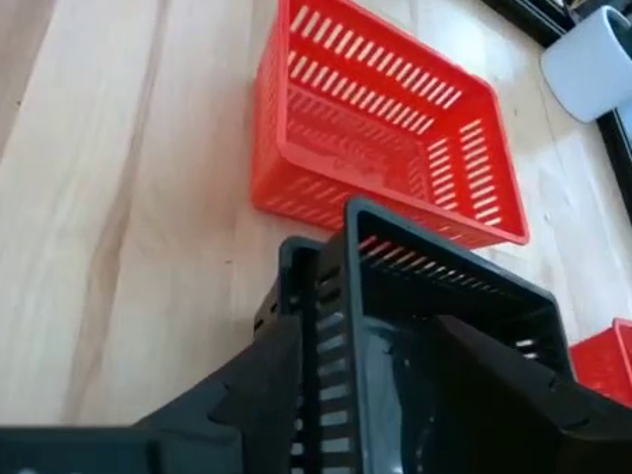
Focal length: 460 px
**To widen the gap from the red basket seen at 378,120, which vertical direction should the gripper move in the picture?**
down

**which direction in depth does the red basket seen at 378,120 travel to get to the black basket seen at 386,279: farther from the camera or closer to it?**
closer

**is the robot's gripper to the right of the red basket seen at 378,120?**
no

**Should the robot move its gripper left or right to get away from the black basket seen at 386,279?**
left

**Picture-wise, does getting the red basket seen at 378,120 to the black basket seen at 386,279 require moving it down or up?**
down

